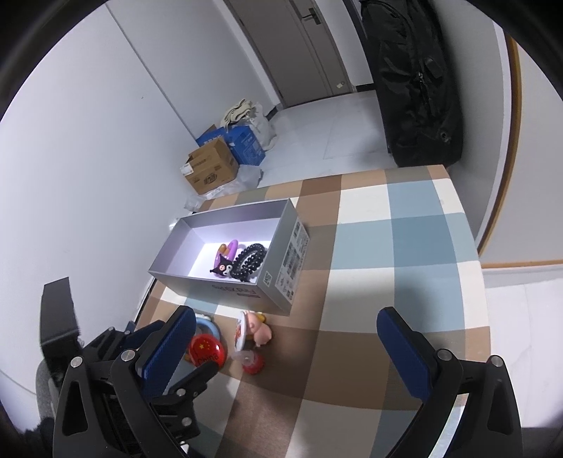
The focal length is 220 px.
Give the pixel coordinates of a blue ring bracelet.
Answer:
(208, 326)

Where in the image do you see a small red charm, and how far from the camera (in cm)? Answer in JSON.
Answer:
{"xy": [254, 365], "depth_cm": 16.8}

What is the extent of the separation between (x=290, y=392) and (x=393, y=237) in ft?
0.57

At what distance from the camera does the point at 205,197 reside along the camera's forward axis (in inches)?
44.45

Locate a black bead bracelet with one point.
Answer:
(251, 261)

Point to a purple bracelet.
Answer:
(229, 248)

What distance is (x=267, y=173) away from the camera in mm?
1281

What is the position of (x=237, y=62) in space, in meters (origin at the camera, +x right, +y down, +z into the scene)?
(-0.490, -1.777, 1.526)

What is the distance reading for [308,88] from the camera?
193.1 centimetres

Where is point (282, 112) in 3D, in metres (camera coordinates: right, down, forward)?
(-0.062, -1.501, 2.135)

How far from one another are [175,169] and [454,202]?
4.227ft

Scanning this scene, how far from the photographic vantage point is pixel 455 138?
0.921ft

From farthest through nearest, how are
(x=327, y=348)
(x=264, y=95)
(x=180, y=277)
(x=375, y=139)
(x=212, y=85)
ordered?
1. (x=264, y=95)
2. (x=212, y=85)
3. (x=375, y=139)
4. (x=180, y=277)
5. (x=327, y=348)

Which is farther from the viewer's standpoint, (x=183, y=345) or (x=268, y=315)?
(x=268, y=315)

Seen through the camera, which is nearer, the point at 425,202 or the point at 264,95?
the point at 425,202

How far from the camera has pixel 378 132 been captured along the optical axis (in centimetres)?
112.5

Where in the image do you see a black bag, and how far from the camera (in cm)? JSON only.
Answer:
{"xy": [415, 81], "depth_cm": 23.9}

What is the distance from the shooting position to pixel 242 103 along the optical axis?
1.21m

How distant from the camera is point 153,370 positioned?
0.192ft

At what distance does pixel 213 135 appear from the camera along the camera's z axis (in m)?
1.17

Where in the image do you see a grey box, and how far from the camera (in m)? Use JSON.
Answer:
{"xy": [225, 292], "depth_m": 0.191}

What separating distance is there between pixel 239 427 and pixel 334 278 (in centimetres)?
16.9

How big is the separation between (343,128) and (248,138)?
2.155 ft
